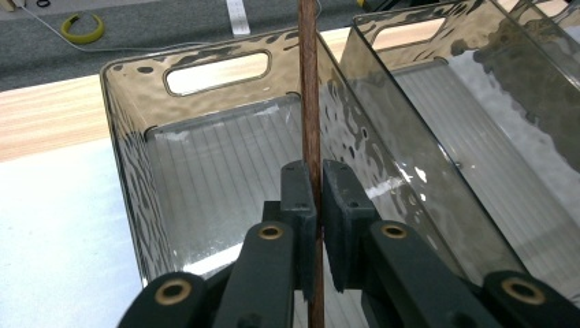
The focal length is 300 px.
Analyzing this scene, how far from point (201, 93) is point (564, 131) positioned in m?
0.311

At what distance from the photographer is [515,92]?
281 millimetres

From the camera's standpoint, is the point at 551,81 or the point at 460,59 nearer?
the point at 551,81

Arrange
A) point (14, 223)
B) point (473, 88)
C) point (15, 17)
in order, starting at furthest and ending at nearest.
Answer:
point (15, 17) > point (473, 88) > point (14, 223)

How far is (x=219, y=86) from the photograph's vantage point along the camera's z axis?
250mm

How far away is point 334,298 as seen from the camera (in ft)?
0.692

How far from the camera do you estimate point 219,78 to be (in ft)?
0.815

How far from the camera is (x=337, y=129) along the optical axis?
0.796 ft

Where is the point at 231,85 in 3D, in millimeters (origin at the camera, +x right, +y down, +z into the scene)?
(-50, -68, 255)

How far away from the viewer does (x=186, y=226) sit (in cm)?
22.3

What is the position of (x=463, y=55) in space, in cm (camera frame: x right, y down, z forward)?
(18.9, -12.0, 32.3)

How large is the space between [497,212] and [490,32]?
17.5cm

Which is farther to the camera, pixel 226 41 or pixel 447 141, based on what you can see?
pixel 447 141

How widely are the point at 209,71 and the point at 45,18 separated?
4.988 feet

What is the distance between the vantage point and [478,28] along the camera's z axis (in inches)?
11.64

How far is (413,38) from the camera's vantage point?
295 millimetres

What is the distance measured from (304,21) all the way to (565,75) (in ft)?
0.868

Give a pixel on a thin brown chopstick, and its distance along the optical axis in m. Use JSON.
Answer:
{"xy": [309, 103], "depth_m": 0.096}
